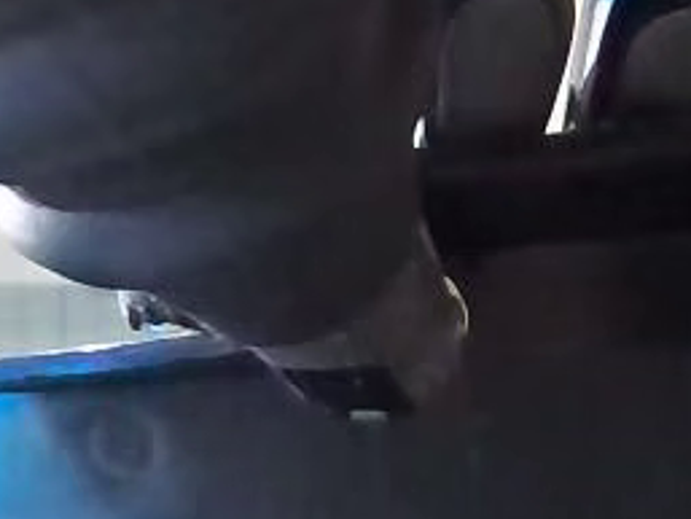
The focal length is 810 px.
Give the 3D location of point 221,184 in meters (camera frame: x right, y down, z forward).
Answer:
(-0.011, -0.006, 0.070)

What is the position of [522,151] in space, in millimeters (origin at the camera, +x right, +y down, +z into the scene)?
(28, -17, 129)

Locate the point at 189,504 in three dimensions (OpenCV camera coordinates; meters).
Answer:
(-0.029, 0.046, 0.151)

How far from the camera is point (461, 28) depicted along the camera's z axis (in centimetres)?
12.2

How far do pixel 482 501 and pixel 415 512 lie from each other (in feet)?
0.04

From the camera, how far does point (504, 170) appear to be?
12.8cm

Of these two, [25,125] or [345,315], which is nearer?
[25,125]

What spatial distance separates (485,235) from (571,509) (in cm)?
4.7

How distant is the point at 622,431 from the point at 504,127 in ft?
0.17

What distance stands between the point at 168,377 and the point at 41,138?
3.96 inches

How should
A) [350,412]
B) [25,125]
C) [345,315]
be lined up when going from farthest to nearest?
1. [350,412]
2. [345,315]
3. [25,125]

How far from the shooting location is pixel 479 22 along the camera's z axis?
12.2cm

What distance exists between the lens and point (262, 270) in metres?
0.08

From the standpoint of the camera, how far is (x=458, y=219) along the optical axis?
13.2 cm

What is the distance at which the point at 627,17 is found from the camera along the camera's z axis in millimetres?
117

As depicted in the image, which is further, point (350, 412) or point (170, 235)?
point (350, 412)

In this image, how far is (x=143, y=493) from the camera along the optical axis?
6.07 inches

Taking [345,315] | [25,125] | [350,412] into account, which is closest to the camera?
[25,125]

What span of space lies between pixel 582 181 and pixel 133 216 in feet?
0.26

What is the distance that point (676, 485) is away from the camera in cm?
12.9

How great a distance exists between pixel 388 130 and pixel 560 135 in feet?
0.20

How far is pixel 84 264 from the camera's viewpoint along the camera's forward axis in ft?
0.25
